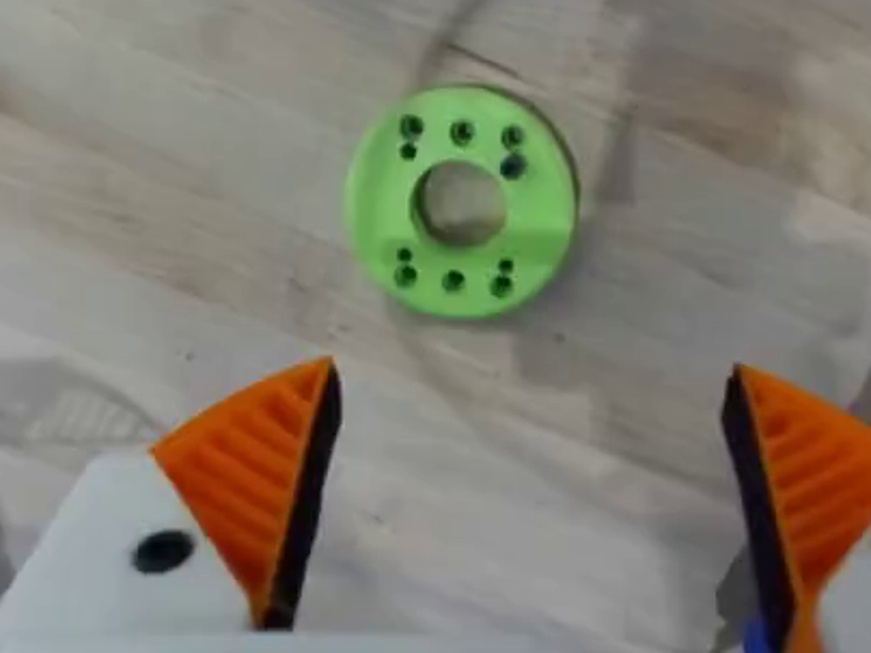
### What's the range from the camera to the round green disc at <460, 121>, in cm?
Its depth is about 29.3 cm.

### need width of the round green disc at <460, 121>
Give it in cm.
Maybe 8.9 cm.

